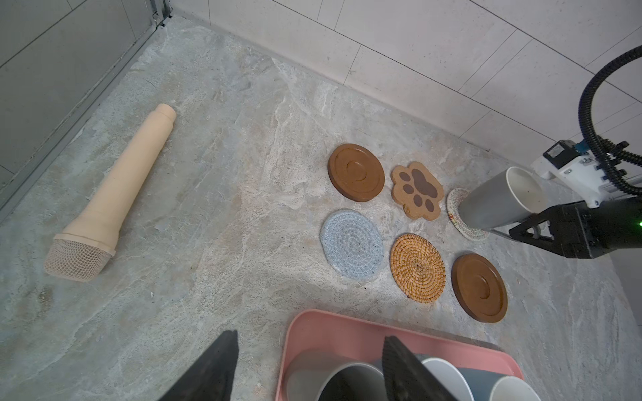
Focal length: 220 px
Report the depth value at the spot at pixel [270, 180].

Roughly 0.362 m.

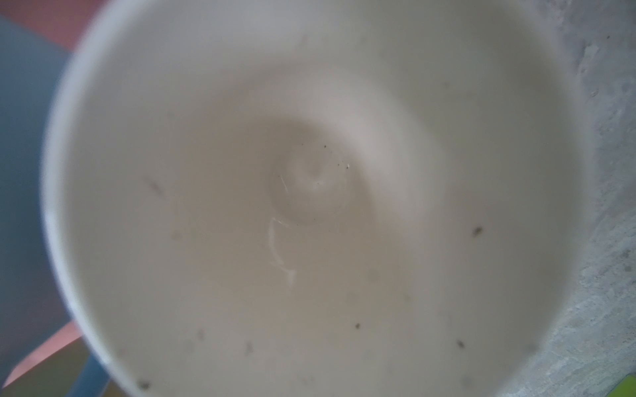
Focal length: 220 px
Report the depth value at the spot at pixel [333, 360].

Roughly 0.074 m.

